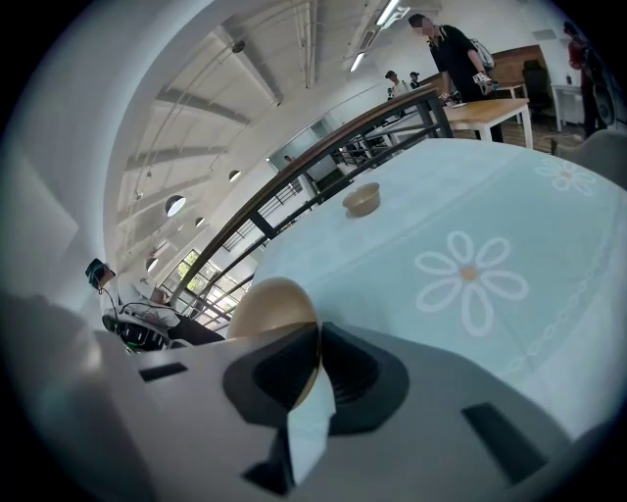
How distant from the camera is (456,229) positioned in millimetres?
189

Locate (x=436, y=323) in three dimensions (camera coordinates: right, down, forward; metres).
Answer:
(0.137, 0.083, 0.135)

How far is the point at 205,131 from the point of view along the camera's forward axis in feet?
9.504

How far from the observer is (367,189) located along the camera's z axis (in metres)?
0.396

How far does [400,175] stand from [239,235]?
7.619m

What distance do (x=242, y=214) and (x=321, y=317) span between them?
80.0 cm

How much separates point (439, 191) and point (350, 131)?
1.835 feet

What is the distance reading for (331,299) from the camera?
0.261 meters

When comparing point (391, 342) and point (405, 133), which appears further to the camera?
point (405, 133)

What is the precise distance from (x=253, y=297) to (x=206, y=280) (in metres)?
8.248

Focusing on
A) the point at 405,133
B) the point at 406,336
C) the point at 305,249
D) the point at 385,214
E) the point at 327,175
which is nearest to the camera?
the point at 406,336

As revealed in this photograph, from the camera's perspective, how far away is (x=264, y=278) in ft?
1.642

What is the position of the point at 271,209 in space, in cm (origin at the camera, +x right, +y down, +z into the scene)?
(-209.6, -191.1, 632.7)

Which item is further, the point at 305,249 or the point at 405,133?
the point at 405,133

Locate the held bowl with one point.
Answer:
(272, 306)

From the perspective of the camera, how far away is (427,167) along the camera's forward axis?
355 mm

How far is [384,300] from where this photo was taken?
0.653 ft

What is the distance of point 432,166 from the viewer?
1.123ft
